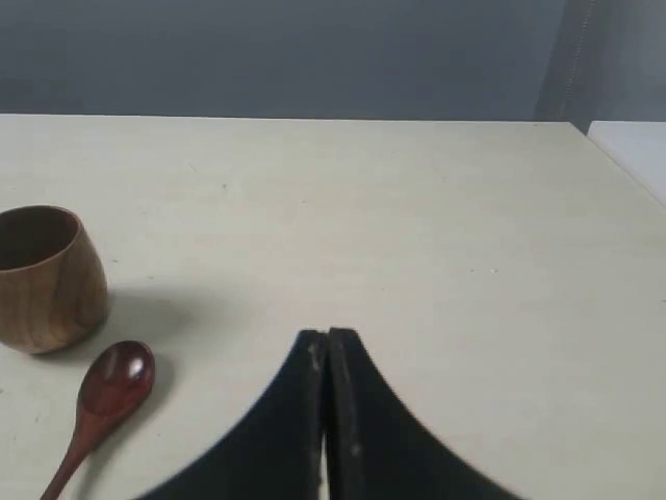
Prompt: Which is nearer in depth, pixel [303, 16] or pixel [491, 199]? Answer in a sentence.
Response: Depth-wise, of pixel [303, 16] and pixel [491, 199], the nearer is pixel [491, 199].

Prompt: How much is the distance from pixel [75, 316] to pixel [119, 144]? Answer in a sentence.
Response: The straight-line distance between pixel [75, 316] and pixel [119, 144] is 32.3 cm.

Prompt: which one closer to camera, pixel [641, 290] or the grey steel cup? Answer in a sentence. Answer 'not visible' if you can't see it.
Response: not visible

